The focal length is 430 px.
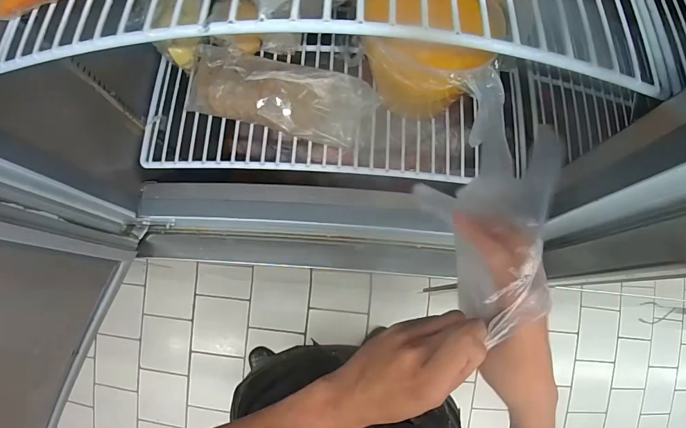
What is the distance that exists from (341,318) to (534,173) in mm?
1111

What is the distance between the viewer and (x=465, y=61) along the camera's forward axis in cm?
40.1

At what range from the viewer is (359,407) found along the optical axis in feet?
0.991

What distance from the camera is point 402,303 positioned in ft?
4.450

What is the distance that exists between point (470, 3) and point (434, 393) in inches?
14.22

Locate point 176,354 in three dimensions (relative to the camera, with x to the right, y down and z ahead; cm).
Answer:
(-56.3, 46.3, 130.6)

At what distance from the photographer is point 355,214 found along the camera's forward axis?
606 millimetres

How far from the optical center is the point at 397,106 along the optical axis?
535mm

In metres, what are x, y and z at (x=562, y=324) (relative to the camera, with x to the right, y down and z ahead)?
(0.777, 0.349, 1.323)

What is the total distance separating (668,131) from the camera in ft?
0.745

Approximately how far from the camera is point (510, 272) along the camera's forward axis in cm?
29.3

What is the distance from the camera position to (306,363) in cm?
49.7

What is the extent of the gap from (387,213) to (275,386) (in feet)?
0.920

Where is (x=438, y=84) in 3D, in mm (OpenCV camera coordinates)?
(97, -133, 414)

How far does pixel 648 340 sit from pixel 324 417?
1577 mm

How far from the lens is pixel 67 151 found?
39.6cm
